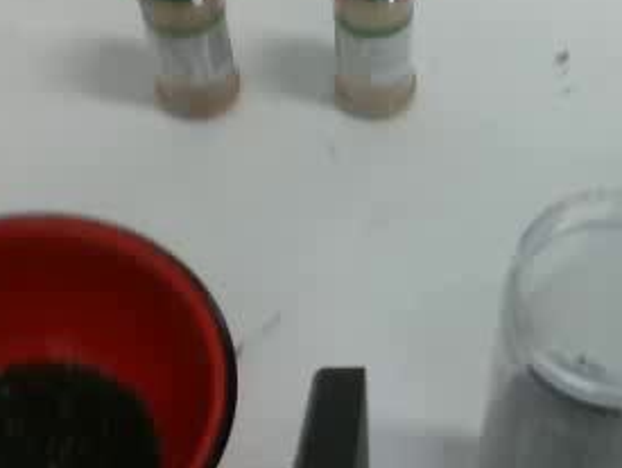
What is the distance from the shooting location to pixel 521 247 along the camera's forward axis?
36.6 cm

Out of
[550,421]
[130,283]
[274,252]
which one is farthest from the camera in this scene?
[274,252]

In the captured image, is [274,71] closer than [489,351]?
No

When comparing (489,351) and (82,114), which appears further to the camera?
(82,114)

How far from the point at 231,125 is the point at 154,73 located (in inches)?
1.85

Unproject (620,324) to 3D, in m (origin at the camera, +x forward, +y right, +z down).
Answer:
(0.361, 0.083, 0.024)

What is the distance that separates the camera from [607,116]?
24.22 inches

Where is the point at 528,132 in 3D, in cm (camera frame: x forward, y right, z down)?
(61.2, 9.8, -4.6)

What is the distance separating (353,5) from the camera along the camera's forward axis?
56.3 cm

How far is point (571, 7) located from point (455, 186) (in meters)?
0.122

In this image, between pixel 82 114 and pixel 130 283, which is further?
pixel 82 114

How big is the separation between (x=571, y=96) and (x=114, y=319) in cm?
23.4

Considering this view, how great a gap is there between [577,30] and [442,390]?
205mm

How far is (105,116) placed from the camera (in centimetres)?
62.8

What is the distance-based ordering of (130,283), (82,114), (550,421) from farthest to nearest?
1. (82,114)
2. (130,283)
3. (550,421)

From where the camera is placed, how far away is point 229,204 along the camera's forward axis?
1.961 feet

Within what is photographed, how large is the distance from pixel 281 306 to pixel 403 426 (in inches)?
2.94

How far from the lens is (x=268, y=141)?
616mm

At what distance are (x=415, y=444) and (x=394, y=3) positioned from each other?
0.592ft

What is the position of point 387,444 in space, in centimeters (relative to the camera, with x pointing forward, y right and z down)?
(53.0, 3.0, 8.2)

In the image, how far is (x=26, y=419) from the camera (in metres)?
0.527

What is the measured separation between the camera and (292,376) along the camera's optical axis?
1.799 feet

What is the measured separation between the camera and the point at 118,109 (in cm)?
63.0
